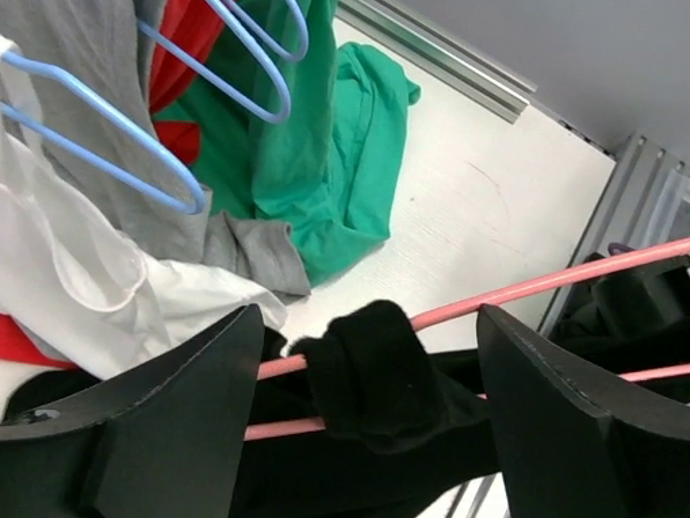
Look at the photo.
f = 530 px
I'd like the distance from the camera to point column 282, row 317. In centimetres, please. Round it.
Point column 282, row 317 appears at a camera distance of 48 cm.
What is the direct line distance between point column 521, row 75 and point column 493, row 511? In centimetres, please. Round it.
The vector from point column 521, row 75 to point column 493, row 511 has a length of 53 cm.
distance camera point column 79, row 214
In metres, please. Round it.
Along the camera's viewing axis, point column 79, row 214 is 0.27 m out.
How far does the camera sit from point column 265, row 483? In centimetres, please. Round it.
Along the camera's viewing axis, point column 265, row 483 is 40 cm out.
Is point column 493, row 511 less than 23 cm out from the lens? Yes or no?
no
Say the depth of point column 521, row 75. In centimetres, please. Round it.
From the viewpoint of this photo, point column 521, row 75 is 68 cm away.
